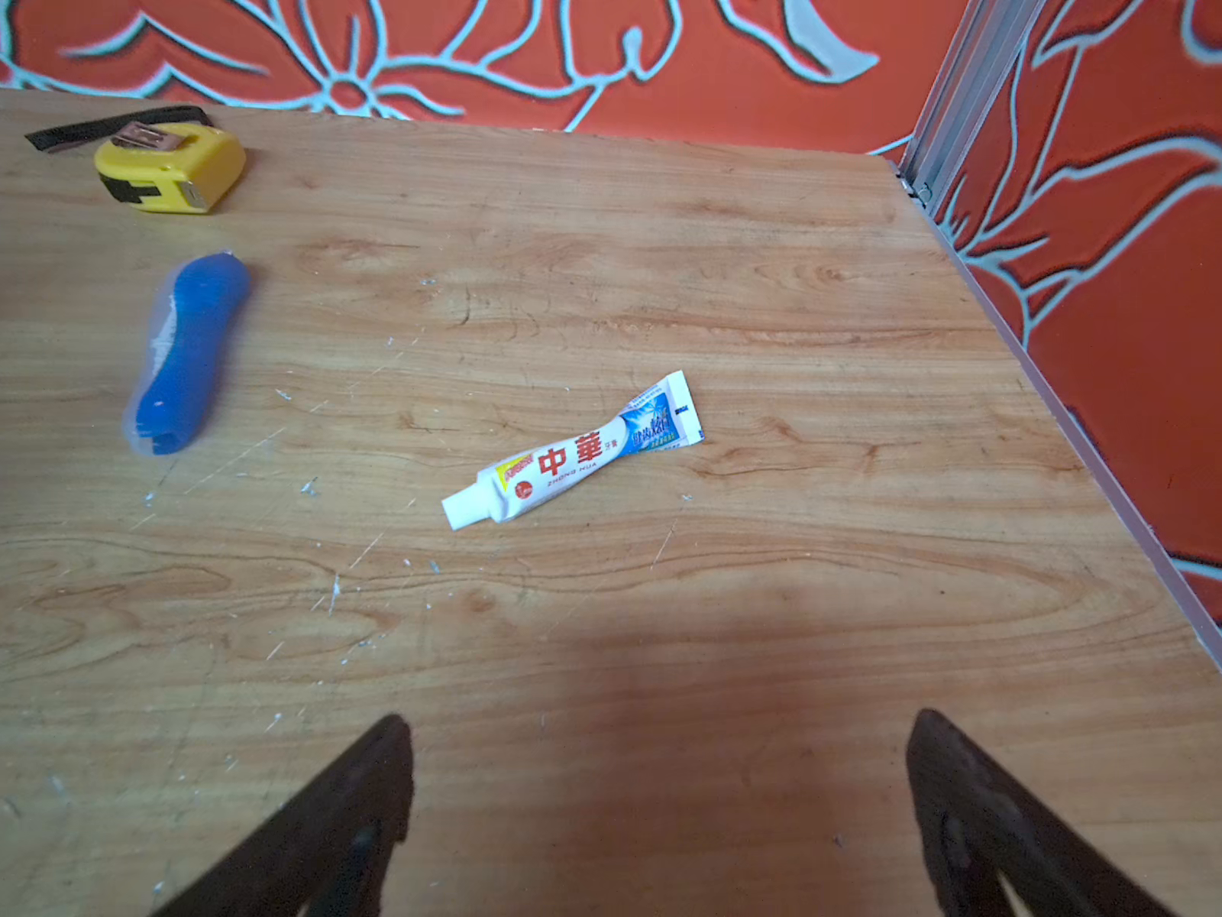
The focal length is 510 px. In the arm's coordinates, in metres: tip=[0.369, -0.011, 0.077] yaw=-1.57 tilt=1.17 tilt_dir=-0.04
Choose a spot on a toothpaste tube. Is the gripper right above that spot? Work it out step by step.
Toothpaste tube: at (654, 425)
Going straight down, the gripper lands at: (640, 798)
Offset right in the picture ≈ 0.000 m
Offset up in the picture ≈ 0.116 m
Picture right, in the arm's axes = (cos(yaw), sin(yaw)) = (cos(-1.57), sin(-1.57)) = (0.001, -1.000)
Picture up, in the arm's axes = (-sin(yaw), cos(yaw)) = (1.000, 0.001)
Move = offset right · picture right + offset up · picture up = 0.000 · (0.001, -1.000) + 0.116 · (1.000, 0.001) = (0.116, 0.000) m
New position = tip + move = (0.369, -0.011) + (0.116, 0.000) = (0.485, -0.011) m
Length of the move = √(0.116² + 0.000²) = 0.116 m
Lined up (within 0.02 m)? 0.116 ≥ 0.02, so no
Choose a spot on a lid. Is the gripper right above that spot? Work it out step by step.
Lid: at (466, 507)
Going straight down, the gripper lands at: (640, 798)
Offset right in the picture ≈ -0.065 m
Offset up in the picture ≈ 0.077 m
Picture right, in the arm's axes = (cos(yaw), sin(yaw)) = (cos(-1.57), sin(-1.57)) = (0.001, -1.000)
Picture up, in the arm's axes = (-sin(yaw), cos(yaw)) = (1.000, 0.001)
Move = offset right · picture right + offset up · picture up = -0.065 · (0.001, -1.000) + 0.077 · (1.000, 0.001) = (0.077, 0.065) m
New position = tip + move = (0.369, -0.011) + (0.077, 0.065) = (0.446, 0.054) m
Length of the move = √(0.077² + 0.065²) = 0.101 m
Lined up (within 0.02 m)? 0.101 ≥ 0.02, so no
